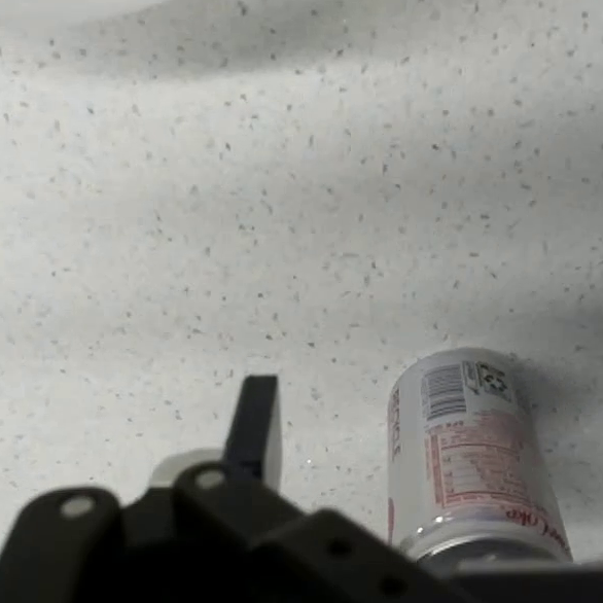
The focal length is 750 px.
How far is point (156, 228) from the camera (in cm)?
28.5
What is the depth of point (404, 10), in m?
0.245
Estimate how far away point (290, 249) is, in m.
0.287
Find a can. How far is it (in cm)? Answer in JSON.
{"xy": [469, 457], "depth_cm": 24.0}
